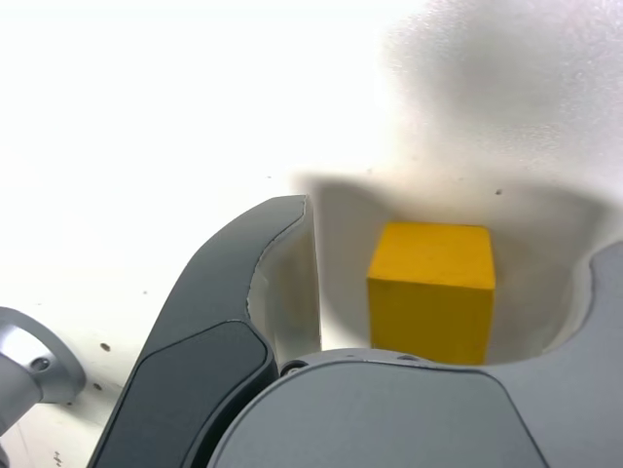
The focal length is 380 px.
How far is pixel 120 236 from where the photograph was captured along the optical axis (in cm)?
22.0

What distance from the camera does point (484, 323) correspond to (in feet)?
0.393

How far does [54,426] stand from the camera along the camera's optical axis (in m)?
0.414

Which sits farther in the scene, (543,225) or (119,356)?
(119,356)

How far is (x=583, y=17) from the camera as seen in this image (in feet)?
0.351

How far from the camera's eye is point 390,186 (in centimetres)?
15.1

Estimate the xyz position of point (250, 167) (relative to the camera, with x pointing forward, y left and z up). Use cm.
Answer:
(16.8, 2.6, 3.0)

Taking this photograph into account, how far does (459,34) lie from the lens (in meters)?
0.118

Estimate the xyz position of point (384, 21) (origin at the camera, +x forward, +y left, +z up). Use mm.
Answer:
(123, -25, 69)

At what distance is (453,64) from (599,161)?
5.8 centimetres

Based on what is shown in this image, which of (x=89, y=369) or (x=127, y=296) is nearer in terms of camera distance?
(x=127, y=296)

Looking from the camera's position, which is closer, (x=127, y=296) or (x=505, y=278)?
(x=505, y=278)

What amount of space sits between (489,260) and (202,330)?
0.317 feet

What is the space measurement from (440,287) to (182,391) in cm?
8.2

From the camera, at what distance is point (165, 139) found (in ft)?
0.574

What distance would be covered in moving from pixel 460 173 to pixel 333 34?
67 mm

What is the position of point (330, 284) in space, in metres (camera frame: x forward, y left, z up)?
(0.187, -0.011, -0.024)

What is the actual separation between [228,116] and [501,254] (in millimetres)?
125

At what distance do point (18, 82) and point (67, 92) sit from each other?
0.030 metres

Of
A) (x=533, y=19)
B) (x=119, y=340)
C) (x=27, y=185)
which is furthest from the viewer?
(x=119, y=340)

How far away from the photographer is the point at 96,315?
271 millimetres

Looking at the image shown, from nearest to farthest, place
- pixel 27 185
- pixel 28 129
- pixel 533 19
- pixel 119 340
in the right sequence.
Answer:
pixel 533 19, pixel 28 129, pixel 27 185, pixel 119 340

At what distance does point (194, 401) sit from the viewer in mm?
63
